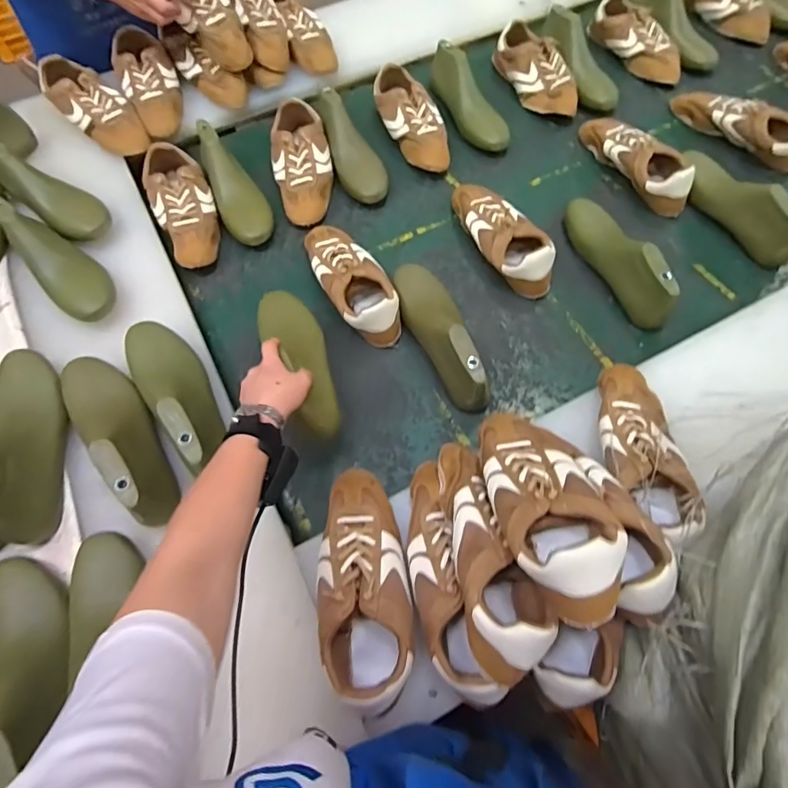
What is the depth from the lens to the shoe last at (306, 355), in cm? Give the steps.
Opposite edges: (265, 292), (336, 433)
Real span across the view ≈ 21.9 cm
Span in the image = sqrt((336 - 265)^2 + (433 - 292)^2) = 158 px
Focal length ≈ 480 px
Depth = focal length * real span / span in the image = 480 * 21.9 / 158 = 66.5 cm
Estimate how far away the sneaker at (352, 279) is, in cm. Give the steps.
Opposite edges: (315, 226), (396, 342)
Real span across the view ≈ 23.6 cm
Span in the image = sqrt((396 - 315)^2 + (342 - 226)^2) = 141 px
Depth = focal length * real span / span in the image = 480 * 23.6 / 141 = 80.3 cm
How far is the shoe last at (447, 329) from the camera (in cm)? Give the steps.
Opposite edges: (400, 266), (486, 407)
Real span across the view ≈ 25.5 cm
Span in the image = sqrt((486 - 400)^2 + (407 - 266)^2) = 165 px
Depth = focal length * real span / span in the image = 480 * 25.5 / 165 = 74.2 cm
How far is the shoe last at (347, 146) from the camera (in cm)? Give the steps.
Opposite edges: (317, 97), (383, 201)
Real span across the view ≈ 23.8 cm
Span in the image = sqrt((383 - 317)^2 + (201 - 97)^2) = 123 px
Depth = focal length * real span / span in the image = 480 * 23.8 / 123 = 92.9 cm
